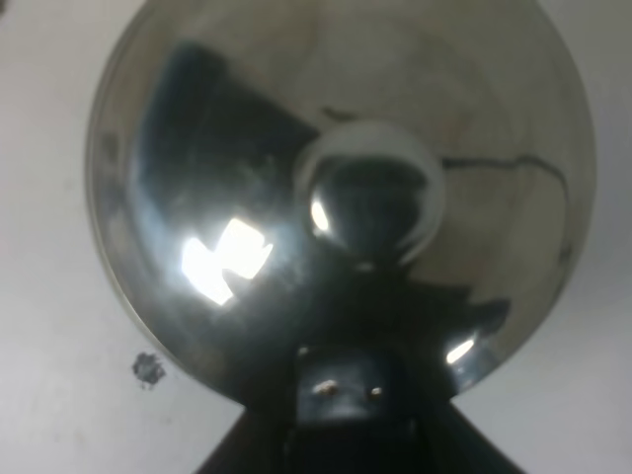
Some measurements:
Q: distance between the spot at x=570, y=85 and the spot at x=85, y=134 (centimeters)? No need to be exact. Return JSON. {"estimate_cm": 14}
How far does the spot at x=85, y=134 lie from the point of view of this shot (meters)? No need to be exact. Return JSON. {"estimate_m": 0.17}
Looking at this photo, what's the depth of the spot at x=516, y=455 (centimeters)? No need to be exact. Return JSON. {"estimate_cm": 19}
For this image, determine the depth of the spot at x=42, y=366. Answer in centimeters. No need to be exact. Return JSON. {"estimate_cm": 18}
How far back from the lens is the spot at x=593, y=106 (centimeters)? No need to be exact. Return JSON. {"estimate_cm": 18}
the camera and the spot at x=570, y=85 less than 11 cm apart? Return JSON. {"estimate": false}
